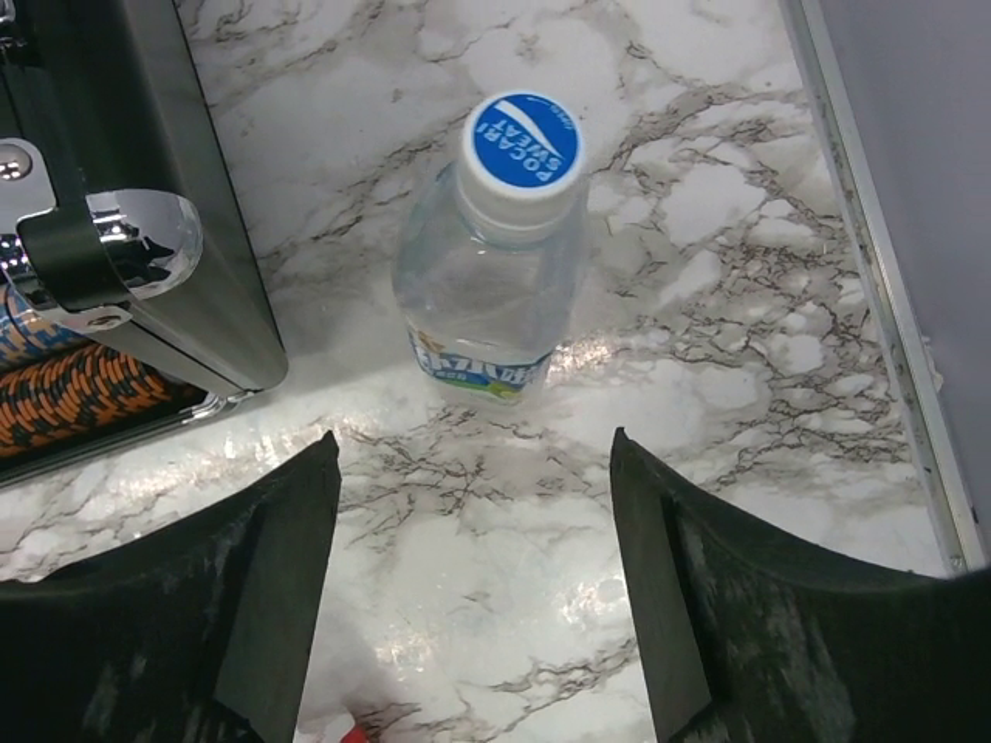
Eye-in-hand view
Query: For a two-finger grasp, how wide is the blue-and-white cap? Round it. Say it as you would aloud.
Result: Three centimetres.
